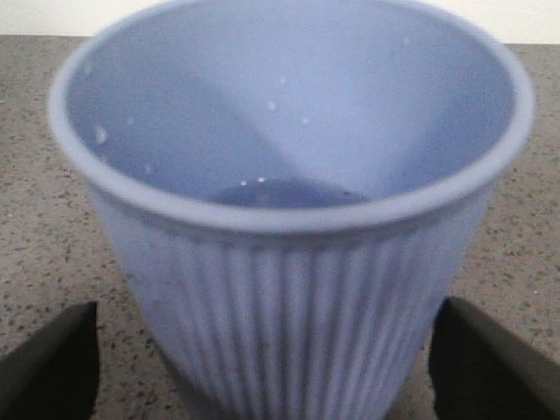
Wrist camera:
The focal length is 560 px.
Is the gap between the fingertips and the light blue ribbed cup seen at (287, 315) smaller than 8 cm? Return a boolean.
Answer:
True
